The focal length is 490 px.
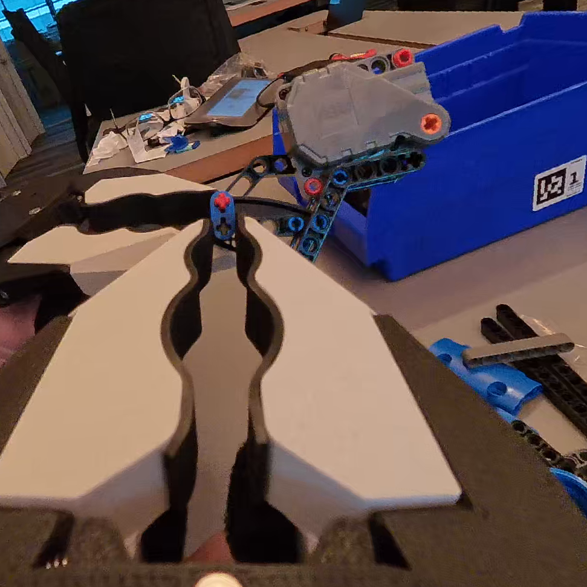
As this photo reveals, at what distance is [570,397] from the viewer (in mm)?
264

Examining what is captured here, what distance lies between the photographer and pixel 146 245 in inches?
6.82

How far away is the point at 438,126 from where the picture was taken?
155 millimetres

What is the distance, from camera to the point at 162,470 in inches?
2.68

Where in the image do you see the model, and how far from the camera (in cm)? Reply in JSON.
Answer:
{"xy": [354, 123], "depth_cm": 15.4}

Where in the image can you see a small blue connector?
[222,208]

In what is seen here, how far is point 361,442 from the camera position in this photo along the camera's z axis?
0.074 m

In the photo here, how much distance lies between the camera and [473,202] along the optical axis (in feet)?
1.168

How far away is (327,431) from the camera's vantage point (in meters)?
0.075
